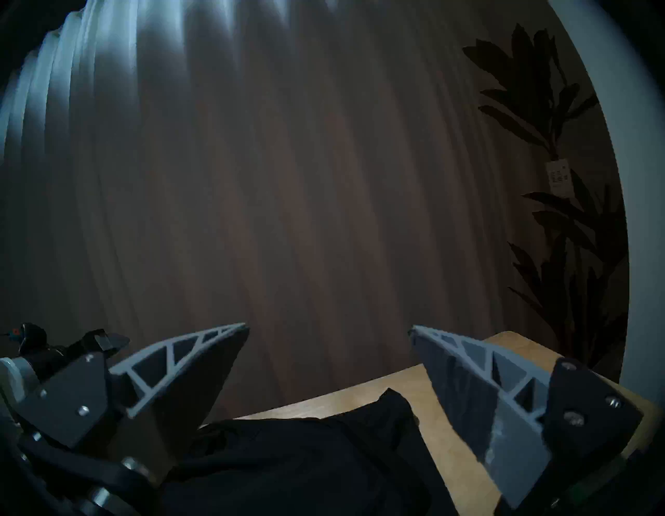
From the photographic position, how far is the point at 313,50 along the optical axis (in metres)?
0.886

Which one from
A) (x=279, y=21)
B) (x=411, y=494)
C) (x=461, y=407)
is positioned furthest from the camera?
(x=279, y=21)

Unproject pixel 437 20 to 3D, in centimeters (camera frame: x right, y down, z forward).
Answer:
(47.2, -102.7, 90.0)

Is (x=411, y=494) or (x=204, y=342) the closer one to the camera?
(x=204, y=342)

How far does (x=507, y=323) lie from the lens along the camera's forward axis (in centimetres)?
100.8

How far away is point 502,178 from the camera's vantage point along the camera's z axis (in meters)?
0.971

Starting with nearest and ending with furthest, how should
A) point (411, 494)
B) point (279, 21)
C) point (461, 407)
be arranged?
point (461, 407)
point (411, 494)
point (279, 21)

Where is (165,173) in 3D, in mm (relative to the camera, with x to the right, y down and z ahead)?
(-623, -314, 899)

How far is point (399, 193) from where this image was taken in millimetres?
938

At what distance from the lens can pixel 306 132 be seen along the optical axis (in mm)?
905

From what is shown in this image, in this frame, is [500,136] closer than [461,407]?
No

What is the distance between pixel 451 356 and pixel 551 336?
4.689 ft

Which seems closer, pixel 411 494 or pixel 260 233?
pixel 411 494

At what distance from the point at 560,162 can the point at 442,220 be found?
17.50 inches

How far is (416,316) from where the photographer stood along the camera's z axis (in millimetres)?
985

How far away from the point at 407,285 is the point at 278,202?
0.583m

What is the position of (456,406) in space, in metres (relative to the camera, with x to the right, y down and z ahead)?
(0.042, 0.049, 0.076)

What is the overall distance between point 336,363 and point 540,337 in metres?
0.951

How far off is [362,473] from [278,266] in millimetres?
773

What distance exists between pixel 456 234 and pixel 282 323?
0.761 meters

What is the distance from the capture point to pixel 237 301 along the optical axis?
95.8 centimetres

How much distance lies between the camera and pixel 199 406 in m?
0.073

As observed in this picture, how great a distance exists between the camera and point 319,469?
256 millimetres
